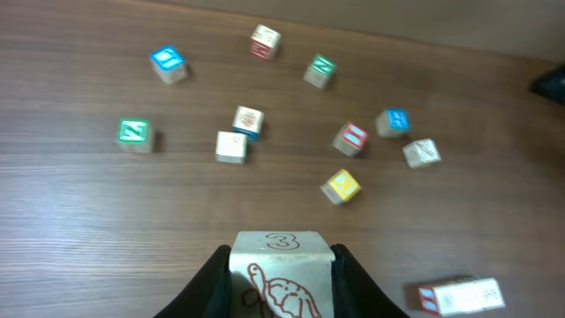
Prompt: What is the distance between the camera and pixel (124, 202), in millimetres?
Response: 325 millimetres.

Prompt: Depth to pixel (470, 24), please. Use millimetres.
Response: 475 millimetres.

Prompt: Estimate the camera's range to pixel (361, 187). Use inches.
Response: 15.4 inches.

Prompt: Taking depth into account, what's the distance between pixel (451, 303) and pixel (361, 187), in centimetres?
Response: 16.7 centimetres.

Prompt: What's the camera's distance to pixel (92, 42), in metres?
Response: 0.385 metres.

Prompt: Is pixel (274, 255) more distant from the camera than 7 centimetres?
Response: Yes.

